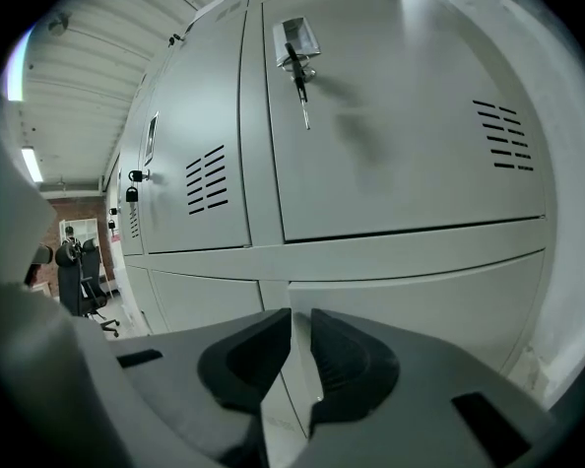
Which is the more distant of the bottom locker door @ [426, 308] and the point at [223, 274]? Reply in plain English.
Comparing the bottom locker door @ [426, 308] with the point at [223, 274], the object at greater depth is the point at [223, 274].
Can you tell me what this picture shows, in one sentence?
A gripper with black fingertips is in front of a row of closed pale grey metal lockers with vent slots, with a key hanging from the nearest lock and a black office chair in the background.
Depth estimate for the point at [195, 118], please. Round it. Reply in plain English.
Seen from the camera, the point at [195, 118] lies at a depth of 14 centimetres.
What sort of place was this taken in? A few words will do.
Indoors, beside metal lockers
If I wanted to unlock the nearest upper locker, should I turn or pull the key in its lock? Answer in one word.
Turn
